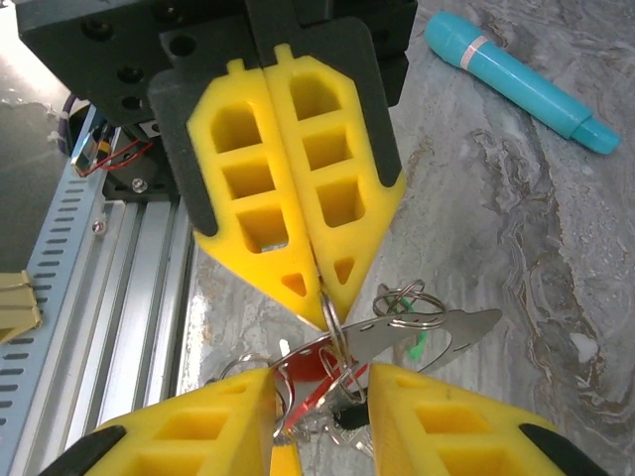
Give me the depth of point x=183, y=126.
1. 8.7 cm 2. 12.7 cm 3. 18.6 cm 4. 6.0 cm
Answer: 1
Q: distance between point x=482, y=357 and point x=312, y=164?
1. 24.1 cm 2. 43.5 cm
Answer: 1
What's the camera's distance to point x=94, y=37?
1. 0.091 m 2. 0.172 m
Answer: 1
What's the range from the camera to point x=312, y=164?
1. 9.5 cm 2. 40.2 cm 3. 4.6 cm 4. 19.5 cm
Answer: 1
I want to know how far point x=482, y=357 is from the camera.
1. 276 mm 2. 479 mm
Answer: 1
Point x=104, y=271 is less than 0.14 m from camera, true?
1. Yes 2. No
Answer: 2
